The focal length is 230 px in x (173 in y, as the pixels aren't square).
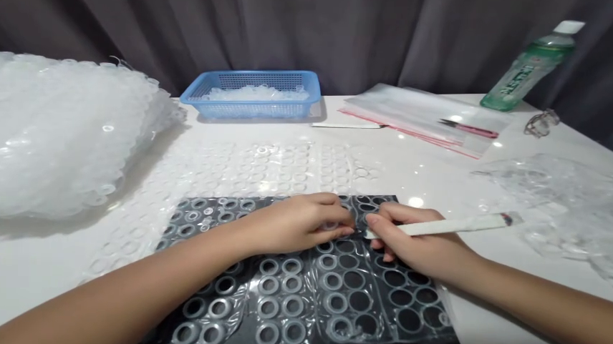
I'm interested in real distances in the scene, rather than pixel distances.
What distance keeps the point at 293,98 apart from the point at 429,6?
32.7 cm

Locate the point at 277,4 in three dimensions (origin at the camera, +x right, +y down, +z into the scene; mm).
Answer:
(-55, -414, 385)

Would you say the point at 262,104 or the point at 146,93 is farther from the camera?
the point at 262,104

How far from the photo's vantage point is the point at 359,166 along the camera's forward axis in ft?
1.203

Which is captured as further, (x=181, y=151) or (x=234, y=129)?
(x=234, y=129)

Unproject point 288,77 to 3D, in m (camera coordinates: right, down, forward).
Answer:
(-0.043, -0.308, 0.529)

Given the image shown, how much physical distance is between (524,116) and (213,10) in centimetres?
69.9

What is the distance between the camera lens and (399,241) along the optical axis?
220 millimetres

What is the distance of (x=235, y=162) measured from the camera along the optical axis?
1.207ft

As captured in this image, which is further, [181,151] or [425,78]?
[425,78]

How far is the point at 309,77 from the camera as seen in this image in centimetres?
51.7

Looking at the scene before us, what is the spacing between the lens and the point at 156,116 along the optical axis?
14.85 inches

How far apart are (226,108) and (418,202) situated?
39.5 cm

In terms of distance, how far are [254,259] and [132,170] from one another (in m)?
0.262

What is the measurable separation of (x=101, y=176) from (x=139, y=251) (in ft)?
0.423

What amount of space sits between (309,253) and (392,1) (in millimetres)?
569

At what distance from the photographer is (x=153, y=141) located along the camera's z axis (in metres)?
0.391

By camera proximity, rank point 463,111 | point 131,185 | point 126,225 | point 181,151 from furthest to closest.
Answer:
point 463,111
point 181,151
point 131,185
point 126,225

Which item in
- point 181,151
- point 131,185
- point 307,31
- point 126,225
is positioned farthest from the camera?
point 307,31

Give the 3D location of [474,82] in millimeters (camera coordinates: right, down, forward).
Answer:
(438, -312, 581)

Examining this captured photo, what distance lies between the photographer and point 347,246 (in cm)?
27.6

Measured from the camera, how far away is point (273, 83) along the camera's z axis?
53.1 cm

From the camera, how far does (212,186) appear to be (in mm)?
332
